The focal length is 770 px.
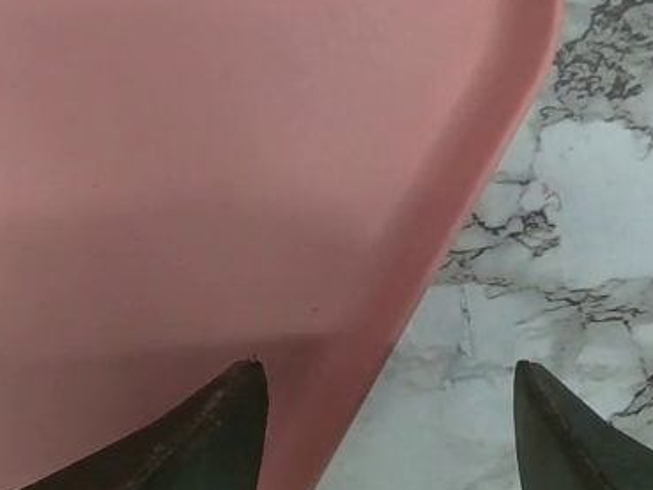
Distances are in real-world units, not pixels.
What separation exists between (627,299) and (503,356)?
0.04 m

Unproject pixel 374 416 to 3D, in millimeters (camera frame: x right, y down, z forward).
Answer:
(11, 40, 175)

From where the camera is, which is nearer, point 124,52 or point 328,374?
point 124,52

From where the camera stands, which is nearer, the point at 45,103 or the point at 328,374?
the point at 45,103

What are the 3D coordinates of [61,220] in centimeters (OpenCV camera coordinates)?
(-4.7, -0.4, 14.6)

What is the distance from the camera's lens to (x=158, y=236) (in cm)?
15.1

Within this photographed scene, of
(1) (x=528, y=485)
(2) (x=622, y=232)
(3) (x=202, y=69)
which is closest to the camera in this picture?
(1) (x=528, y=485)

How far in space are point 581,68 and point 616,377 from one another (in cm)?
8.2

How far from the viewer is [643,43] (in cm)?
17.8

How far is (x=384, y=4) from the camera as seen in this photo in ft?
0.51

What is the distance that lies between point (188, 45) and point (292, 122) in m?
0.02

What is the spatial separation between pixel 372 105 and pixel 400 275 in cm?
3.6

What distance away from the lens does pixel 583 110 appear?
177 millimetres

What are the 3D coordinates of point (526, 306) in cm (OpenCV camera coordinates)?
(4.9, 1.5, 18.2)

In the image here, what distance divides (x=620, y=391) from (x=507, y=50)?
9.7cm

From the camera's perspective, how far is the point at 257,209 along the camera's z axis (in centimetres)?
15.5

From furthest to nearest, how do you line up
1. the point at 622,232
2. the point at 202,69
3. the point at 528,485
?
the point at 622,232
the point at 202,69
the point at 528,485

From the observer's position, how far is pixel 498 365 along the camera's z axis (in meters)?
0.18

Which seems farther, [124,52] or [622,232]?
[622,232]

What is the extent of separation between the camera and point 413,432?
0.18 m

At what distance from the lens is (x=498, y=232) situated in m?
0.18

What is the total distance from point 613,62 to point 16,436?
151 millimetres

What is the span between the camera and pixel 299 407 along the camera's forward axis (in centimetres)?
16.7
